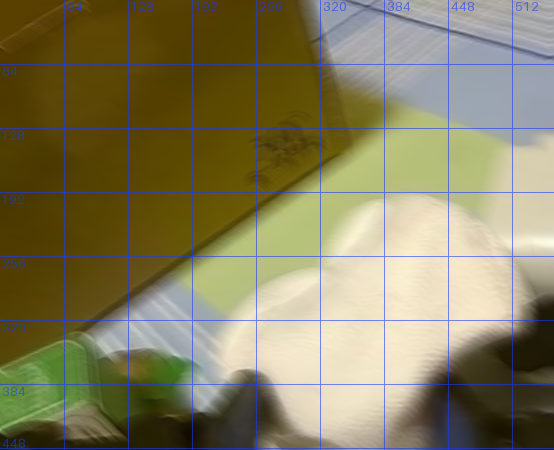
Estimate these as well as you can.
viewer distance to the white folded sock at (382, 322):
139 mm
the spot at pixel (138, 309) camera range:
278 mm
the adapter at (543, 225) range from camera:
157 mm
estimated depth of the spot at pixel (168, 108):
241 mm
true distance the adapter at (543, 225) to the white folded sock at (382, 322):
54 mm
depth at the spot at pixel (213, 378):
240 mm
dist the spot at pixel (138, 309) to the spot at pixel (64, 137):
91 mm
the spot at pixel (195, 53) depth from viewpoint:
235 mm
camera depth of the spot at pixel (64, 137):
221 mm
